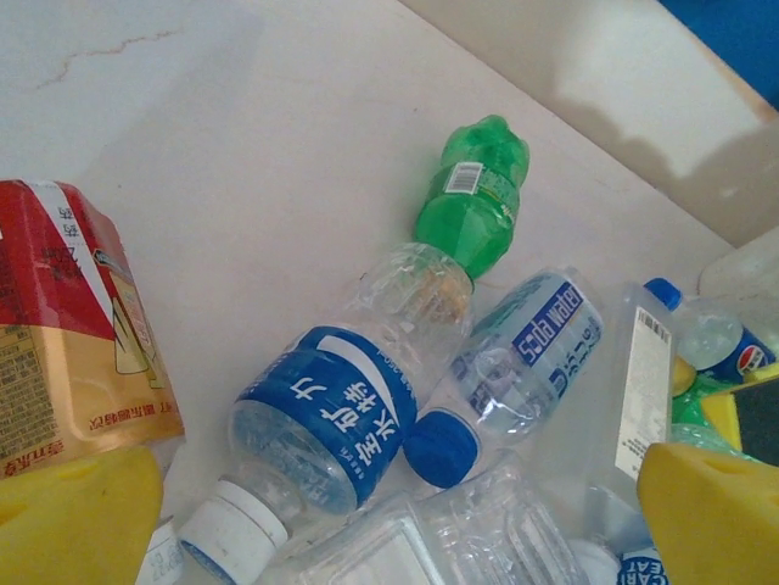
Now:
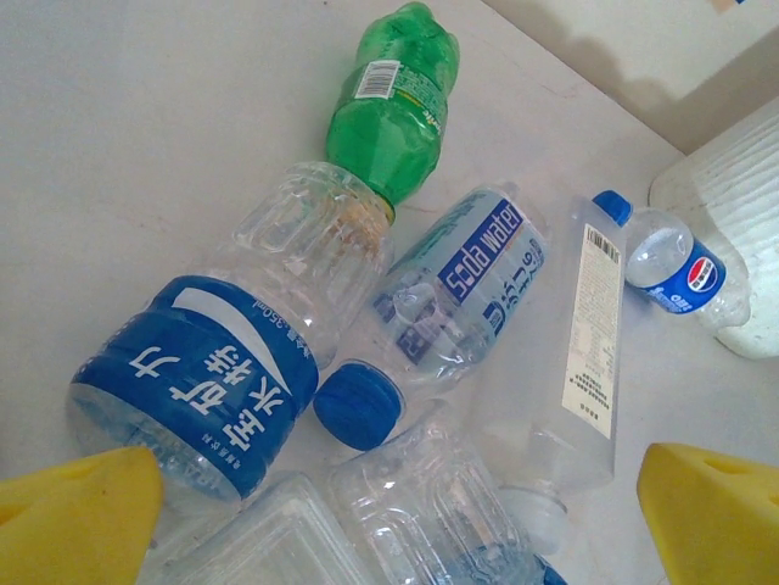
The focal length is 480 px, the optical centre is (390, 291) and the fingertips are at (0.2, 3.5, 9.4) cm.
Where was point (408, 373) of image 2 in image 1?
[484, 424]
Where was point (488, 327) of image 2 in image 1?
[553, 390]
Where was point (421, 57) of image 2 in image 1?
[499, 161]
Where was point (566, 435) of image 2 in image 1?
[619, 492]
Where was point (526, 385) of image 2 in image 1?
[584, 445]
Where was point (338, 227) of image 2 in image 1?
[438, 297]
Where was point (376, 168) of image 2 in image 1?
[460, 250]
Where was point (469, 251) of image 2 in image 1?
[537, 324]
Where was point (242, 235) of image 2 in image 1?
[366, 298]
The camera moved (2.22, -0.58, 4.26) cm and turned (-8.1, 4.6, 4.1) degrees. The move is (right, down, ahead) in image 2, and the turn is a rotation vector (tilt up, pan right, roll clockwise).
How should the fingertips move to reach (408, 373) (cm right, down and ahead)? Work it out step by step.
In image 1: (484, 424)
Lens distortion: small
With the camera's turn undone = (484, 424) rotated by (8.1, -4.6, -4.1) degrees = (449, 347)
Parallax in x = 449 - 408 = 41 px
Pixels from centre = 449 - 390 = 59 px
Depth = (focal length * move right - pixels from centre * move ahead) / parallax = (480 * 2.22 - 59 * 4.26) / 41 = (1065.6 - 251.34) / 41 = 814.26 / 41 = 19.9 cm
Right of the camera = (x - centre x) * depth / focal length = (408 - 390) * 19.9 / 480 = 0.7 cm
Down from the camera = (y - centre y) * depth / focal length = (373 - 291) * 19.9 / 480 = 3.4 cm
Offset = (right, down, depth) - fingertips = (0.7, 3.4, 19.9) - (0.2, 3.5, 9.4) = (0.5, -0.1, 10.5) cm
Is that point where the fingertips would close? no
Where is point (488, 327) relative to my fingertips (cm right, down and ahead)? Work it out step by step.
In image 1: (553, 390)
Lens distortion: small
With the camera's turn undone = (553, 390) rotated by (8.1, -4.6, -4.1) degrees = (513, 309)
Parallax in x = 513 - 488 = 25 px
Pixels from centre = 513 - 390 = 123 px
Depth = (focal length * move right - pixels from centre * move ahead) / parallax = (480 * 2.22 - 123 * 4.26) / 25 = (1065.6 - 523.98) / 25 = 541.62 / 25 = 21.7 cm
Right of the camera = (x - centre x) * depth / focal length = (488 - 390) * 21.7 / 480 = 4.4 cm
Down from the camera = (y - centre y) * depth / focal length = (327 - 291) * 21.7 / 480 = 1.6 cm
Offset = (right, down, depth) - fingertips = (4.4, 1.6, 21.7) - (0.2, 3.5, 9.4) = (4.2, -1.9, 12.3) cm
Is that point where the fingertips would close? no
